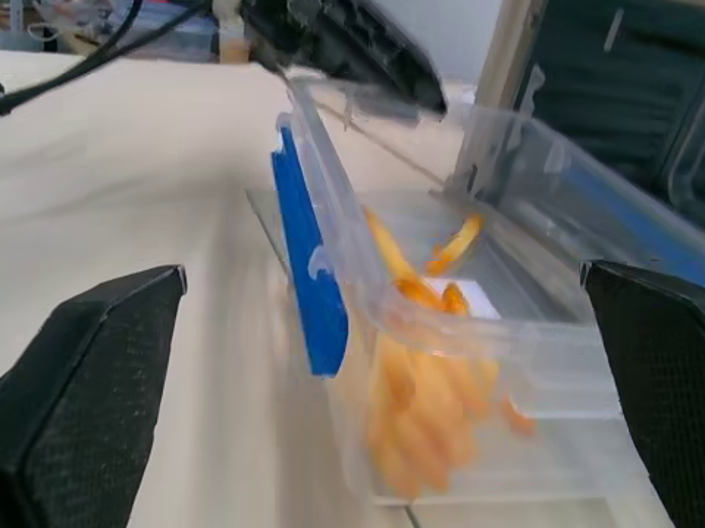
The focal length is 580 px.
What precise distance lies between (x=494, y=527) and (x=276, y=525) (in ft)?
0.247

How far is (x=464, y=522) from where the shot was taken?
0.205 meters

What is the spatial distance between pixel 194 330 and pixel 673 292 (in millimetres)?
236

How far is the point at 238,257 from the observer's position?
33.9cm

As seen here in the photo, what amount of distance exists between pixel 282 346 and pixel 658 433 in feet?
0.695

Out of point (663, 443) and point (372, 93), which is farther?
point (372, 93)

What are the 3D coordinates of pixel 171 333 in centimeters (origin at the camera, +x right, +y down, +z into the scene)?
(-3.0, 1.2, 9.8)

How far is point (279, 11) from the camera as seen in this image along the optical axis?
0.258 m

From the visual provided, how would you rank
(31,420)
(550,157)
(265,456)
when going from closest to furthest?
1. (31,420)
2. (265,456)
3. (550,157)

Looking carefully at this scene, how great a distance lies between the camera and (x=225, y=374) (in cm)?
25.5

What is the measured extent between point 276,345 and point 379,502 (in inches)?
3.72

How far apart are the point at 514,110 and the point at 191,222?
0.216m

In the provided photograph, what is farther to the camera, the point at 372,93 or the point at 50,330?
the point at 372,93

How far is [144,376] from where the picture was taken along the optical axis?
83mm

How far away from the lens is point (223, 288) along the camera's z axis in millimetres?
312

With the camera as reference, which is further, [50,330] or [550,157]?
[550,157]

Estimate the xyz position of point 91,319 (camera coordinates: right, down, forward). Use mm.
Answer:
(-32, 7, 73)

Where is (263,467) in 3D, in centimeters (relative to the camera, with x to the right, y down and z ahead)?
(-3.3, 7.5, 21.7)

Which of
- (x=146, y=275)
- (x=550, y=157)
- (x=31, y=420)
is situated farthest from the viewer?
(x=550, y=157)

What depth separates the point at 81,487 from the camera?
65 millimetres

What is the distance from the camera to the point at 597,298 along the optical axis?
0.333 ft

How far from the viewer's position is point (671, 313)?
73 mm

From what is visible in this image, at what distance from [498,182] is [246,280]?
0.174 m
